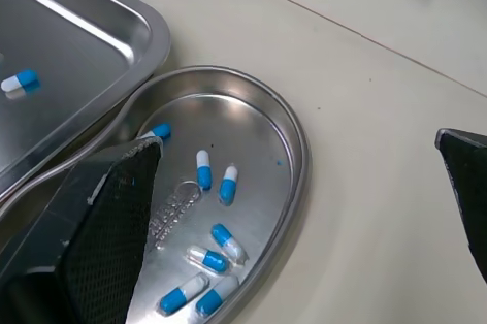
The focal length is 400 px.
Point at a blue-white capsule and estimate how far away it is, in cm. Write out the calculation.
Location: (177, 297)
Endpoints: (160, 311), (206, 276)
Span in the image = √((206 − 160)² + (311 − 276)²) = 58 px
True span ≈ 2.5 cm
Depth = focal length × true span / span in the image = 400 × 2.5 / 58 = 17.2 cm
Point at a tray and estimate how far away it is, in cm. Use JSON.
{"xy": [93, 42], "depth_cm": 28.0}
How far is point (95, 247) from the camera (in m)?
0.07
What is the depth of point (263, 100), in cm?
23.8
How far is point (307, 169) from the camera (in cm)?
21.0
